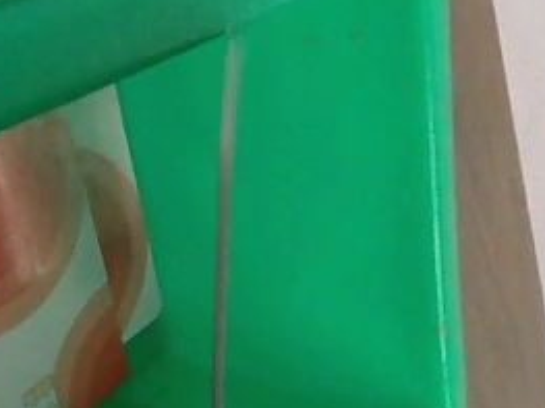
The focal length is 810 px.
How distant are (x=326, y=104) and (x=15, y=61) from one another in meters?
0.090

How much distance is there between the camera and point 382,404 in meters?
0.179

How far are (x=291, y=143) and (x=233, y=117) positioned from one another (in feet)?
0.043

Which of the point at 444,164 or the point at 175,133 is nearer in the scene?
the point at 444,164

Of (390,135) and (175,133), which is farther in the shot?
(175,133)

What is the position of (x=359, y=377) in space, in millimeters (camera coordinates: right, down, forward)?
(19, 38, 179)

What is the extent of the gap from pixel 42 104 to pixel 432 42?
0.279 feet

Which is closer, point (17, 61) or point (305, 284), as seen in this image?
point (17, 61)

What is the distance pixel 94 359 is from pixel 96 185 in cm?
4.1

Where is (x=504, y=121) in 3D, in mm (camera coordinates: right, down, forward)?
(127, -46, 457)

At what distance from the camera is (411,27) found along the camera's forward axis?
0.457 feet

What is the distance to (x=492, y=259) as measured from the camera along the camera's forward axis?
45.9 centimetres

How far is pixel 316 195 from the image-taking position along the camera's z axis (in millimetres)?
165

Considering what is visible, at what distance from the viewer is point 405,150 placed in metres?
0.150

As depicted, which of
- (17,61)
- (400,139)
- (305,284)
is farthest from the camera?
(305,284)

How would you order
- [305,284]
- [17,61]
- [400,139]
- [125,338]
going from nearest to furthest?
[17,61]
[400,139]
[305,284]
[125,338]

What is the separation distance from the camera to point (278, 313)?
18.3 cm

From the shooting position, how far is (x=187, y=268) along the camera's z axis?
196 mm

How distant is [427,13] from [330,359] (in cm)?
8.0

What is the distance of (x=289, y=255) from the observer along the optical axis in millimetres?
175

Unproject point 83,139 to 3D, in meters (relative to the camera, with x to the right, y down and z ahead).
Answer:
(-0.042, -0.014, 0.178)

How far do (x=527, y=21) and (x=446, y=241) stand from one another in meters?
0.300

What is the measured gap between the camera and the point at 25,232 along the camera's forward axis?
16.7 centimetres
